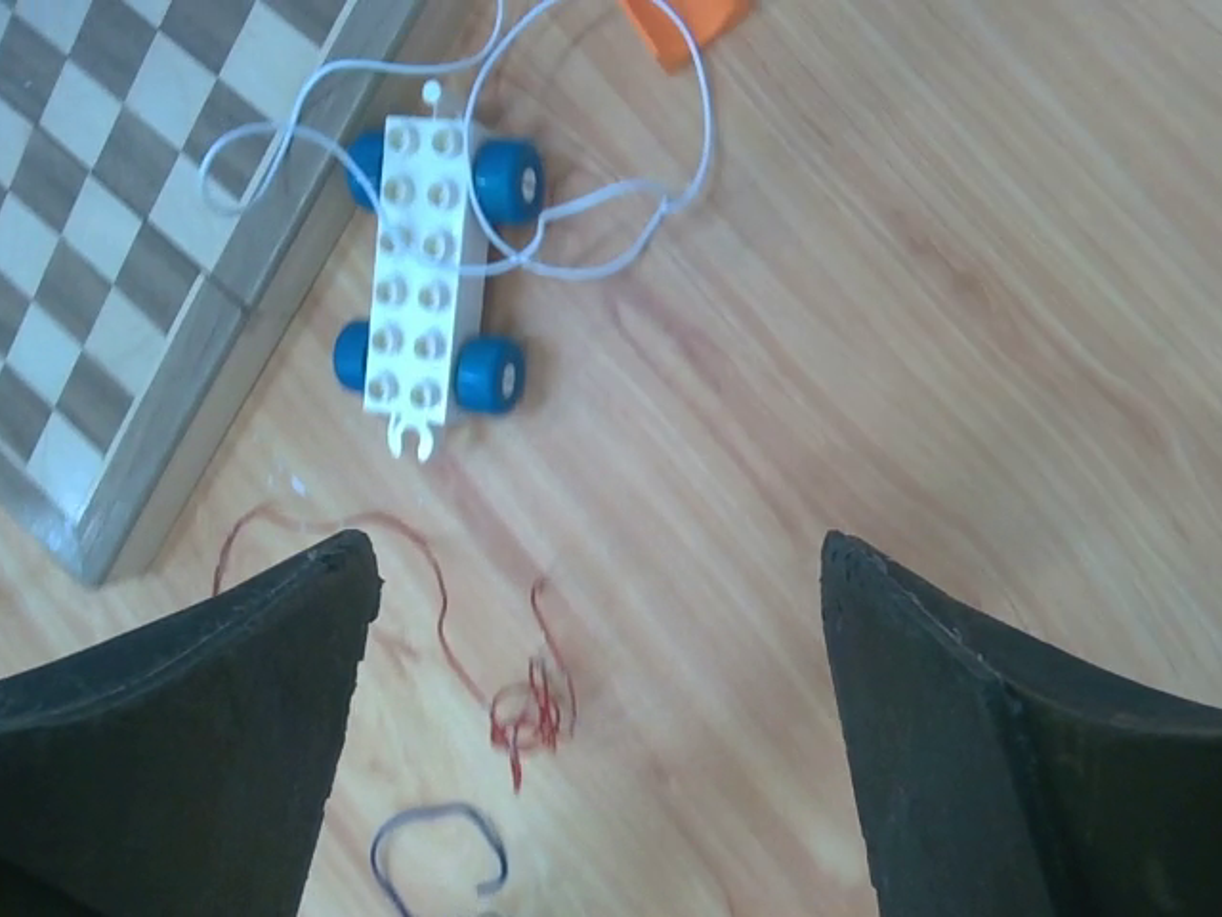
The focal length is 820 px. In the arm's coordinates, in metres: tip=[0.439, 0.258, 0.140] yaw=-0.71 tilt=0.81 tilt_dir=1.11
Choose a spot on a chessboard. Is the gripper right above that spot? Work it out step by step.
Chessboard: at (54, 300)
Where the gripper would land: (708, 468)
Error right in the picture ≈ -0.253 m
Error up in the picture ≈ 0.062 m
Picture right, in the arm's axes = (cos(yaw), sin(yaw)) = (cos(-0.71), sin(-0.71)) = (0.758, -0.652)
Picture up, in the arm's axes = (-sin(yaw), cos(yaw)) = (0.652, 0.758)
Move = error right × picture right + error up × picture up = -0.253 × (0.758, -0.652) + 0.062 × (0.652, 0.758) = (-0.151, 0.212) m
Target = tip + move = (0.439, 0.258) + (-0.151, 0.212) = (0.288, 0.470) m
Length of the move = √((-0.151)² + 0.212²) = 0.260 m
Lined up (within 0.02 m)? 0.260 ≥ 0.02, so no
